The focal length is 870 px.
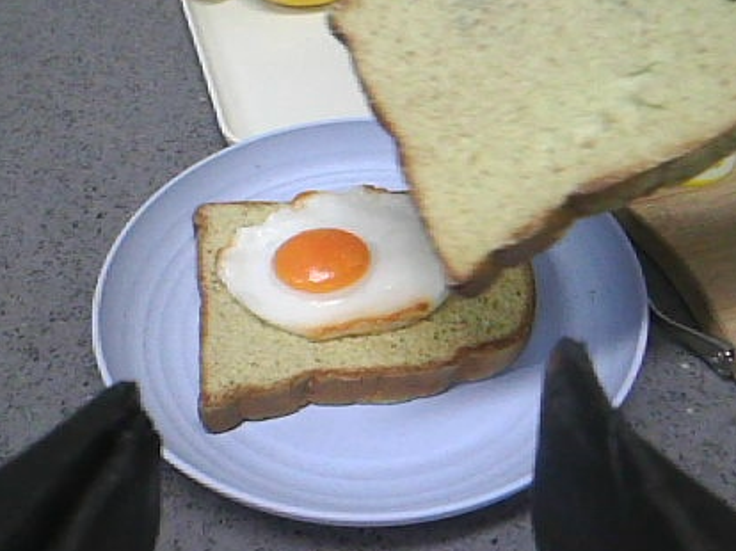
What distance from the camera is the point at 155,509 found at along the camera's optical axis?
11.4cm

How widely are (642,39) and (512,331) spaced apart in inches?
5.25

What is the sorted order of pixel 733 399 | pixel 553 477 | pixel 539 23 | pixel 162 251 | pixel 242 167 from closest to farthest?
pixel 553 477 < pixel 539 23 < pixel 733 399 < pixel 162 251 < pixel 242 167

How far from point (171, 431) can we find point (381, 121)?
0.460 feet

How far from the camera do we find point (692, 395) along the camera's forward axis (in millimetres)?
352

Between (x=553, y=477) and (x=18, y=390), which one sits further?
(x=18, y=390)

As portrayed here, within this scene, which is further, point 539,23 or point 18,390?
point 18,390

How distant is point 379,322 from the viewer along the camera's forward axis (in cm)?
34.2

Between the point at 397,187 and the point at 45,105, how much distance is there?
0.23m

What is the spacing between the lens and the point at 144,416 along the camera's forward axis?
108 mm

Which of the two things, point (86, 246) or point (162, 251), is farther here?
point (86, 246)

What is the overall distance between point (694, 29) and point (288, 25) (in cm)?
36.3

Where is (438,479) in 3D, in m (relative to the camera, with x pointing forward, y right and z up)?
(0.321, 0.026, -0.074)

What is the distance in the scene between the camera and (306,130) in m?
0.43

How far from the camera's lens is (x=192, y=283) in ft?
1.28

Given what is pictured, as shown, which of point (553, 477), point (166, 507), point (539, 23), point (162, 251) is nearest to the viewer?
point (553, 477)

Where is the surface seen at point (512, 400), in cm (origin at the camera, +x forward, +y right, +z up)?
(34.8, 5.7, -5.0)

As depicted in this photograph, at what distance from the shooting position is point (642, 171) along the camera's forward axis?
0.24 meters

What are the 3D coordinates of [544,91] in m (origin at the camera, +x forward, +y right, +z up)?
(0.260, 0.053, 0.055)

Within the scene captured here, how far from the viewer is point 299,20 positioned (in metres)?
0.57

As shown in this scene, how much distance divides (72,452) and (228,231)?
30.0 centimetres

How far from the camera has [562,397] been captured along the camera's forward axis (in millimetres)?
111

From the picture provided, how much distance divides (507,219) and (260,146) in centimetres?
20.2
